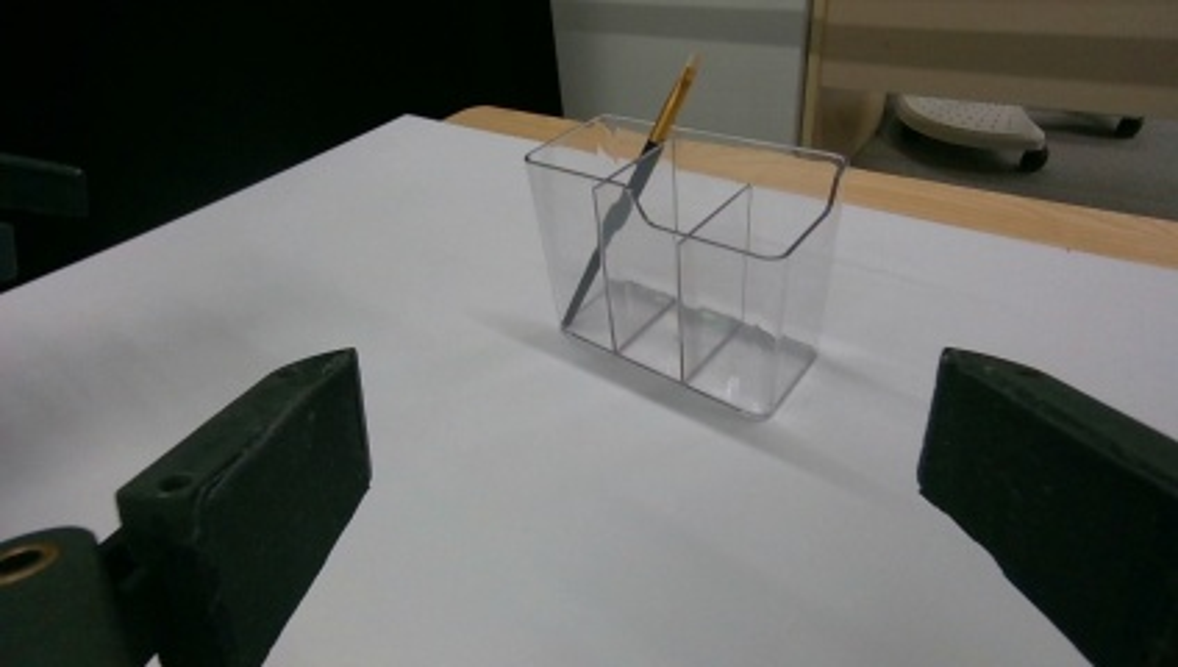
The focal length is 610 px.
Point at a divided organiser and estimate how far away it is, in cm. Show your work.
Location: (673, 209)
Edges: (651, 367), (692, 132)
Size in the image = sqrt((692 - 651)^2 + (367 - 132)^2) = 239 px
Physical size: about 11.2 cm
Depth = focal length * physical size / size in the image = 610 * 11.2 / 239 = 28.6 cm
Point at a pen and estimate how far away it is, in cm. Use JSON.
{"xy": [615, 218], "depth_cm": 25.2}
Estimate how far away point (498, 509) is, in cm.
24.9
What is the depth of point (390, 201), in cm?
49.8
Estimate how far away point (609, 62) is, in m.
1.622
